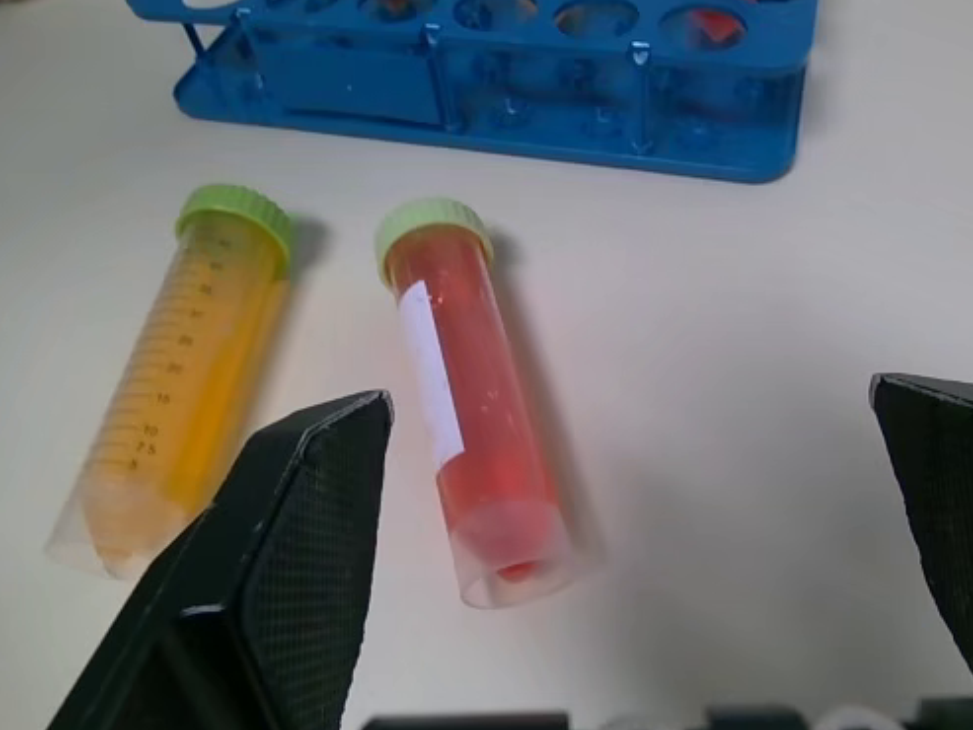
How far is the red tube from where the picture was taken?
202 mm.
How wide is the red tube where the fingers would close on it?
27 mm.
